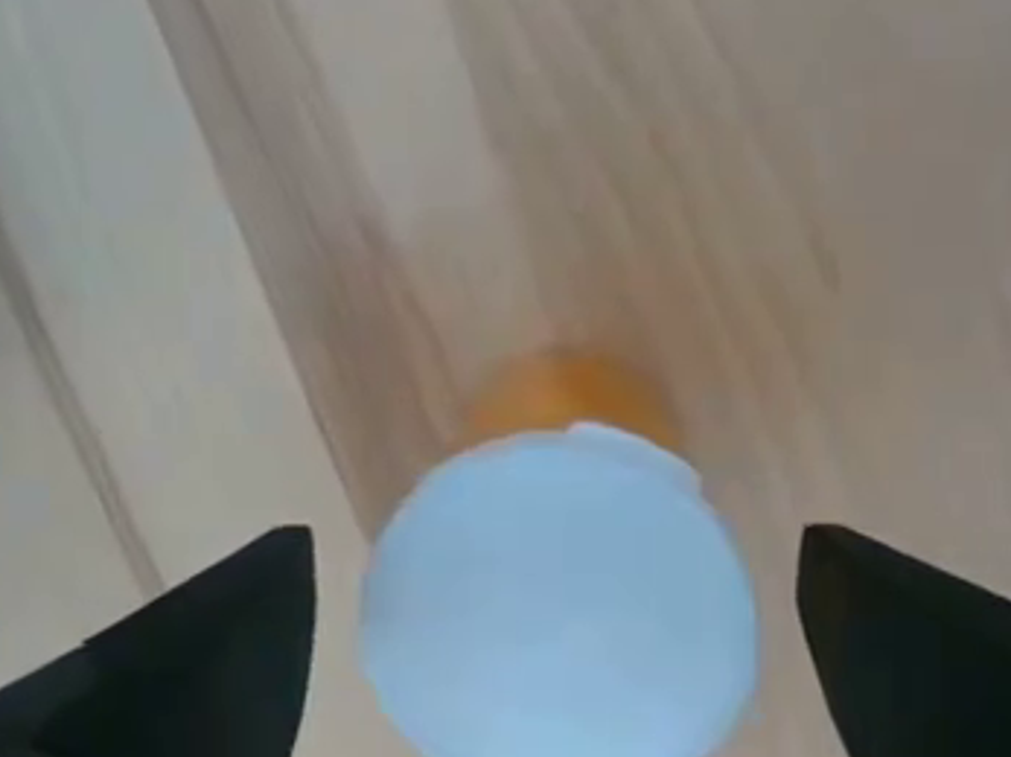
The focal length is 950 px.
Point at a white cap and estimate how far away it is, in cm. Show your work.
Pixel: (563, 630)
Edge pixels: (386, 707), (728, 536)
Size in the image = sqrt((728 - 386)^2 + (707 - 536)^2) = 382 px
Actual size ≈ 4.6 cm
Distance from the camera = focal length * actual size / size in the image = 950 * 4.6 / 382 = 11.4 cm
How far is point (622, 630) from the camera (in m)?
0.108
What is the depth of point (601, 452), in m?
0.107
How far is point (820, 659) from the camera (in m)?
0.102
